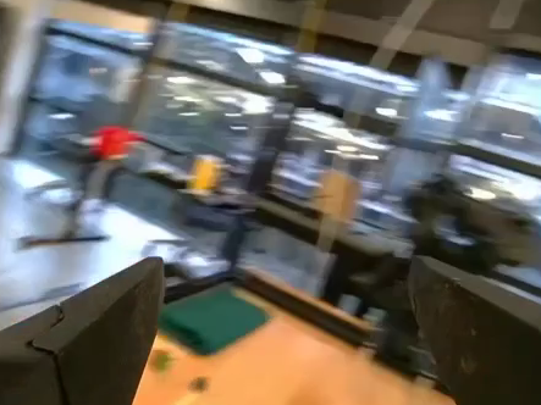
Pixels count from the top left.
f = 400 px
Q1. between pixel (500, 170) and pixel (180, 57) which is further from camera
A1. pixel (180, 57)

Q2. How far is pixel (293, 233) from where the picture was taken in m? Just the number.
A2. 1.19

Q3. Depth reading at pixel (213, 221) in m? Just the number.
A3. 3.28

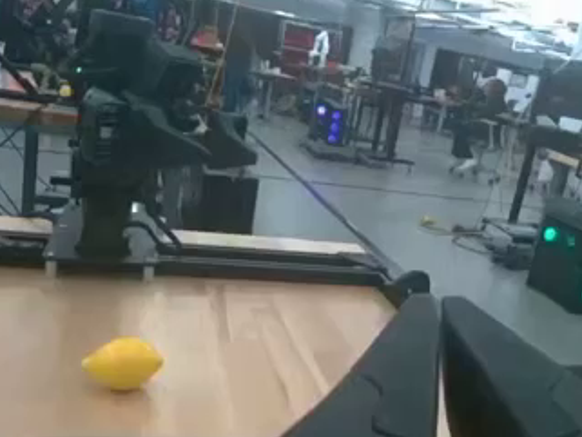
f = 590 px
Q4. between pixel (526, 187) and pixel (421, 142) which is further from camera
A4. pixel (421, 142)

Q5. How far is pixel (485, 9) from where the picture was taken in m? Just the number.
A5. 5.30

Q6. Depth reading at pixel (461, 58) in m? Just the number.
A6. 5.38

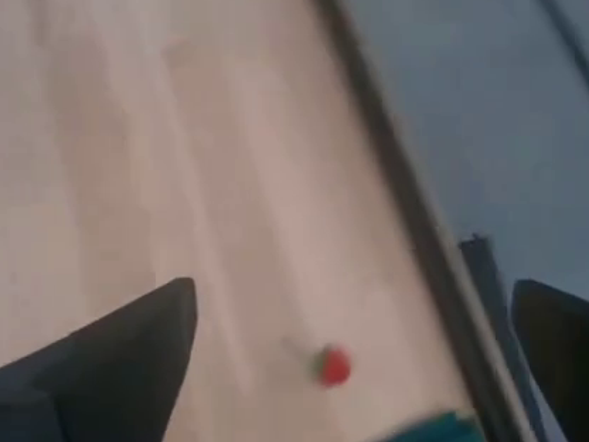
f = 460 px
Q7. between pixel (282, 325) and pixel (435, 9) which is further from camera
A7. pixel (435, 9)

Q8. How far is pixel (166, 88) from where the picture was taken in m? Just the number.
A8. 0.39

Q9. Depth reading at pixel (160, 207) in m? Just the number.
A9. 0.35

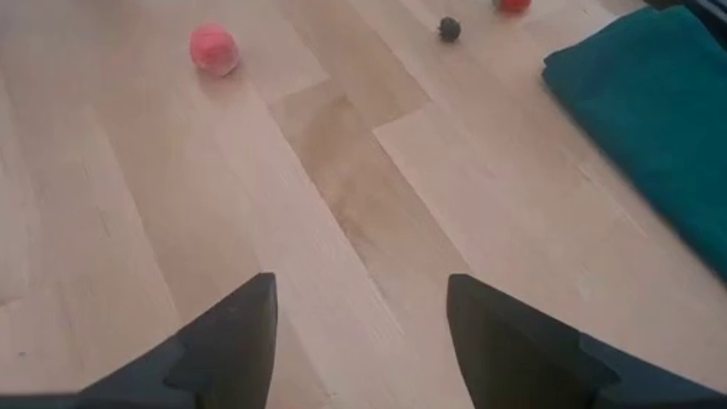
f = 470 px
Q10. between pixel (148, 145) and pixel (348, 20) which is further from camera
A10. pixel (348, 20)

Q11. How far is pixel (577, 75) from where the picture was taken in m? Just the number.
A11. 0.30

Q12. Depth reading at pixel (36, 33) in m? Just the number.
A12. 0.31

